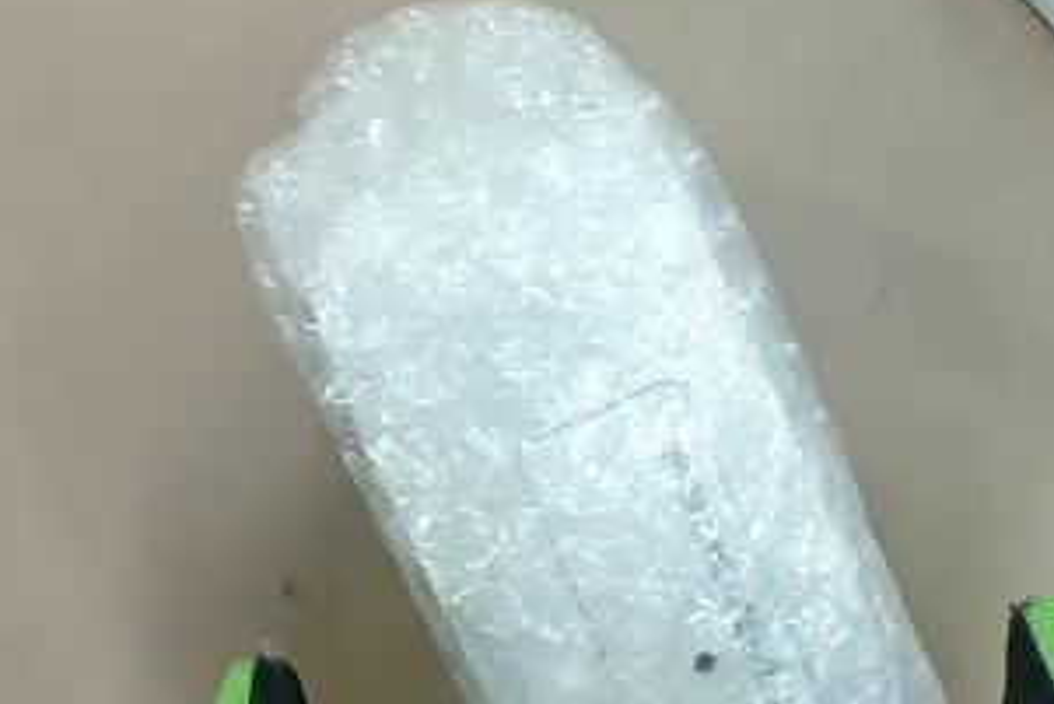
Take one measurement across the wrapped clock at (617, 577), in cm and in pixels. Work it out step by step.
True span ≈ 5.4 cm
Edge pixels: (448, 661), (847, 464)
Span in the image = √((847 - 448)² + (661 - 464)²) = 445 px
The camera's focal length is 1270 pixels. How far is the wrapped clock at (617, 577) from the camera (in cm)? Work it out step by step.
Depth = focal length × true span / span in the image = 1270 × 5.4 / 445 = 15.4 cm
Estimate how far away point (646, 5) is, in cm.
22.1
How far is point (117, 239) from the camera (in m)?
0.223
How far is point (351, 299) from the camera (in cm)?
14.8
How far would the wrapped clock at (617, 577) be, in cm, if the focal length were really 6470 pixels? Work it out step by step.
Depth = focal length × true span / span in the image = 6470 × 5.4 / 445 = 78.5 cm
